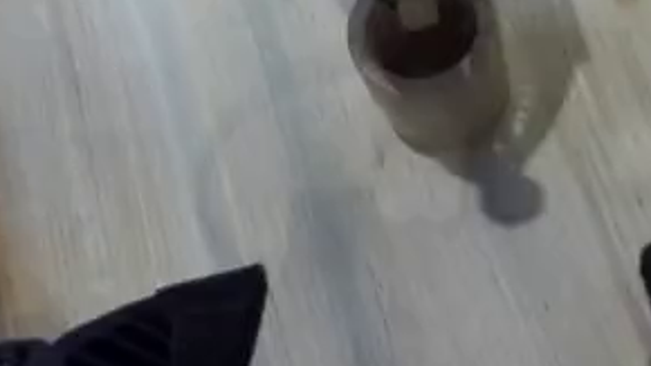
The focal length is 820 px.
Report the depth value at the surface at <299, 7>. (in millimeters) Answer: 394 millimeters
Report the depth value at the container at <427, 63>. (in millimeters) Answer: 314 millimeters
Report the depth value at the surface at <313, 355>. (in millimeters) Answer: 342 millimeters
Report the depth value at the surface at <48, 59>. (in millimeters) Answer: 424 millimeters
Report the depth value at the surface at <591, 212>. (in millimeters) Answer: 325 millimeters
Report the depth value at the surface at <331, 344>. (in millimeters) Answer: 341 millimeters
